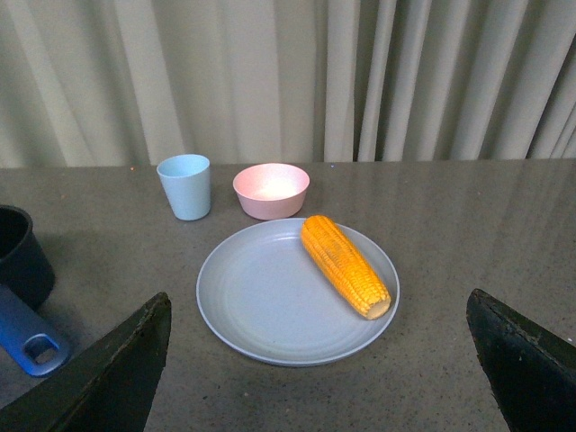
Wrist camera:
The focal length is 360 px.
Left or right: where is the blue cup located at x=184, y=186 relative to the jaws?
left

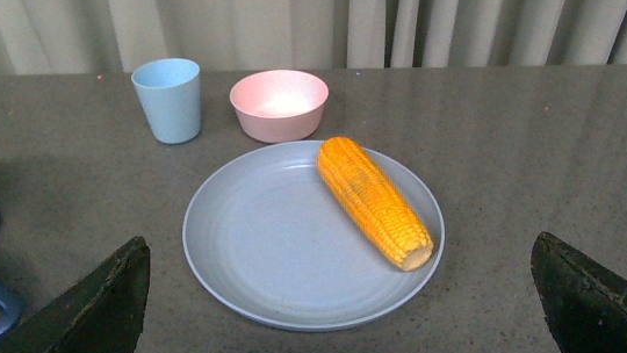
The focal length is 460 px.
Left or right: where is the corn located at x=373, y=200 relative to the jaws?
right

